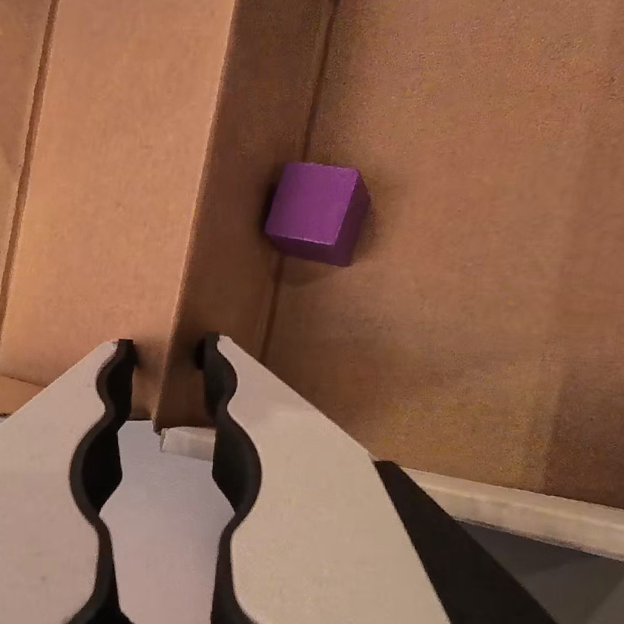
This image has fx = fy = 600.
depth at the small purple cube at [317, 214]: 0.166 meters.
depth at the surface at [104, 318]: 0.160 meters.
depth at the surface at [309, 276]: 0.181 meters.
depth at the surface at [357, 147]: 0.186 meters.
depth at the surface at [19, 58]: 0.211 meters.
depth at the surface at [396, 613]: 0.070 meters.
